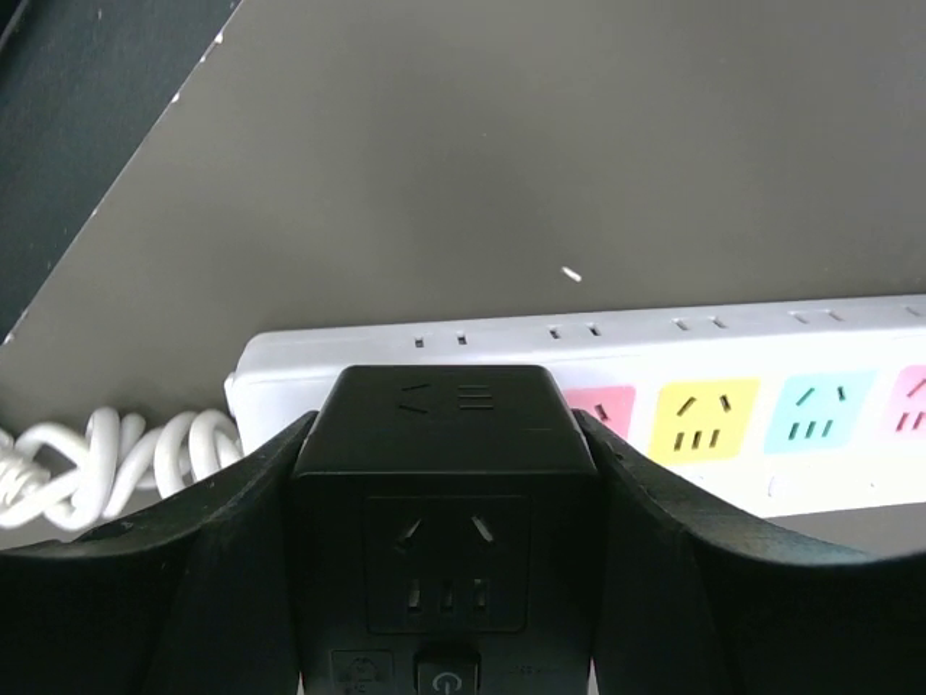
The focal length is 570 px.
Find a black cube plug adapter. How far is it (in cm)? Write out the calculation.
Location: (444, 498)
Endpoints: (290, 530), (599, 530)
Span in pixels = 599 - 290 = 309 px
Real span: about 5.9 cm
Depth = focal length * real span / span in pixels = 570 * 5.9 / 309 = 10.9 cm
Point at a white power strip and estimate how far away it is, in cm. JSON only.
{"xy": [773, 404], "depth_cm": 18.6}
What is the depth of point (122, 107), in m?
0.15
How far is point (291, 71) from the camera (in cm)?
14.7
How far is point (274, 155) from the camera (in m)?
0.16
